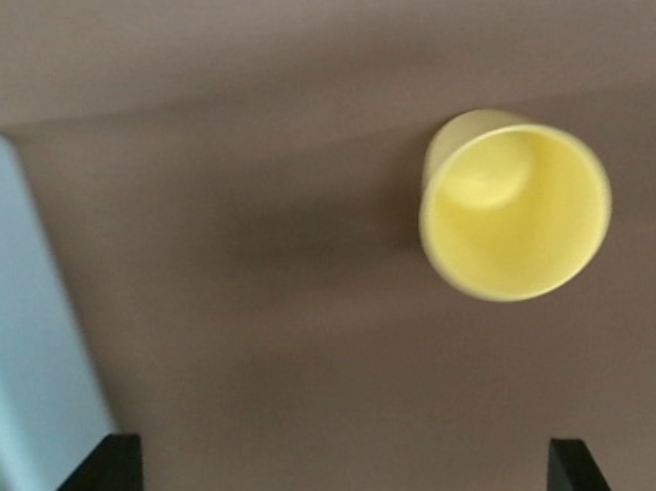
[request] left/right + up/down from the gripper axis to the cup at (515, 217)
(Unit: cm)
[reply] right by 7.3, up by 3.1
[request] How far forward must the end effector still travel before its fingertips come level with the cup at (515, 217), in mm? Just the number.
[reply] 191
